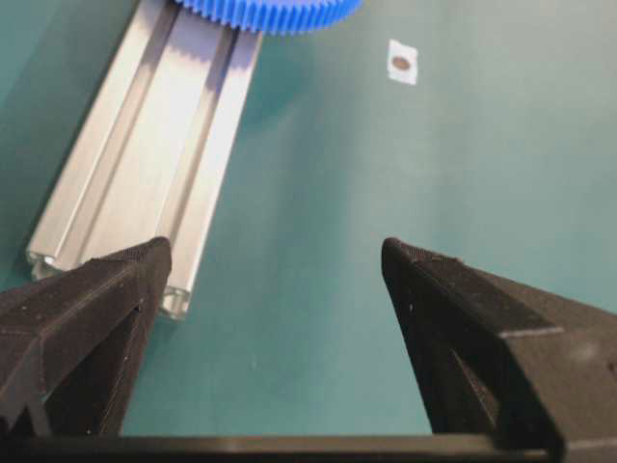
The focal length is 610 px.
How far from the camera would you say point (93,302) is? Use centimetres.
11.5 centimetres.
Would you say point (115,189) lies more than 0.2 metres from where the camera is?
Yes.
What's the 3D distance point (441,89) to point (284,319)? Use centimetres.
18.6 centimetres.
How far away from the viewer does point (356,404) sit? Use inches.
9.1 inches.
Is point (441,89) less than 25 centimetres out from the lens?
No.
